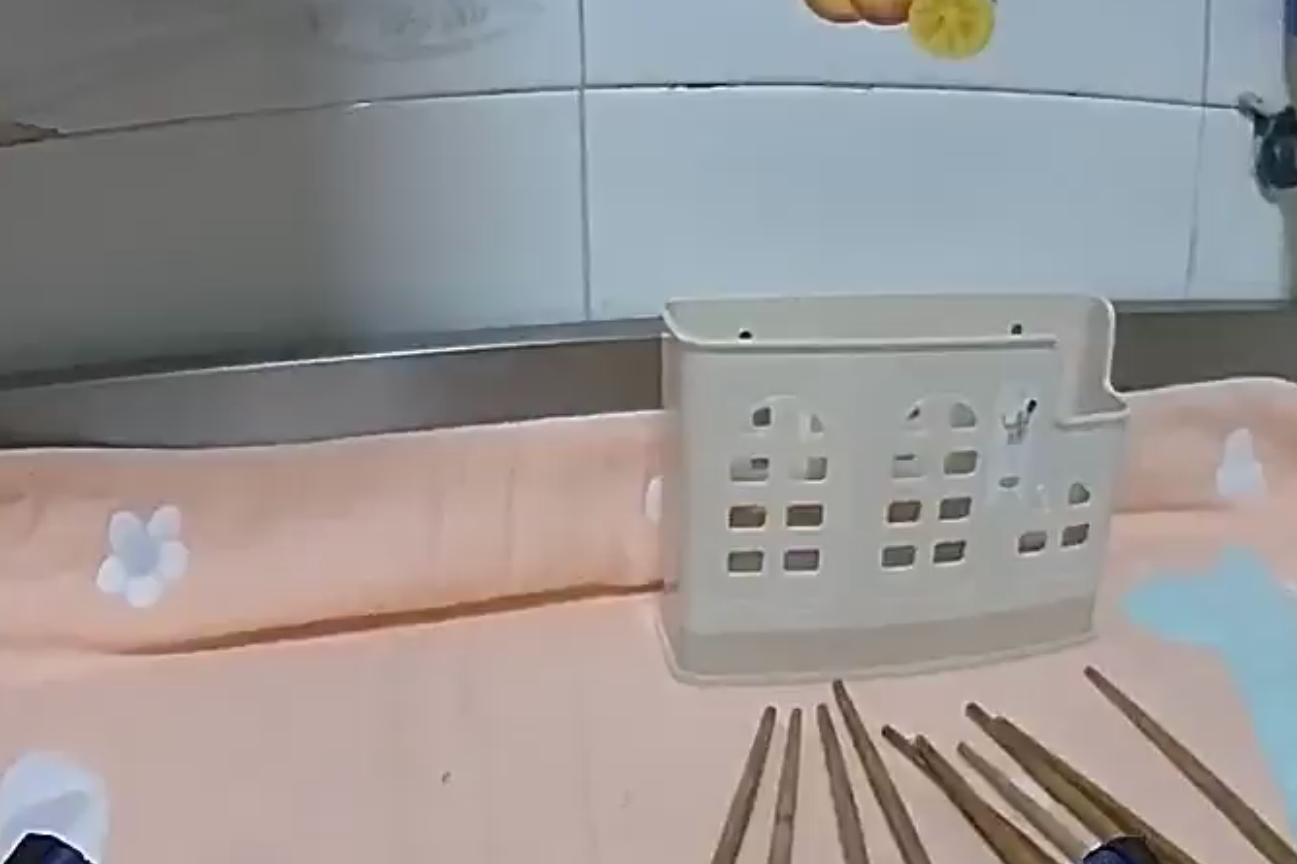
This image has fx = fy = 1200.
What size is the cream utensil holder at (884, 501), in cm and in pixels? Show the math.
Physical span ≈ 15.6 cm
Opposite edges: (897, 296), (897, 672)
Apparent span = 672 - 296 = 376 px
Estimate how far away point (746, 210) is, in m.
0.54
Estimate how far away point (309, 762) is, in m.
0.43
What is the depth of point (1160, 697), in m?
0.45
